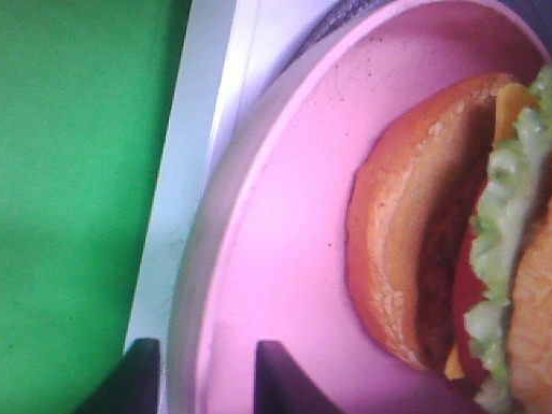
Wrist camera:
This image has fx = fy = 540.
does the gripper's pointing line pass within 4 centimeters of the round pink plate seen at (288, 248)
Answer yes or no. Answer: Yes.
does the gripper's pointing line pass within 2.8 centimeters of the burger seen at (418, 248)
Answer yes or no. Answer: No.
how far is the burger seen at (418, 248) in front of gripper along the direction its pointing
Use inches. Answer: Roughly 2.7 inches.
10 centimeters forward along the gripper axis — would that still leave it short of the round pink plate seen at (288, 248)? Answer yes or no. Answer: No.
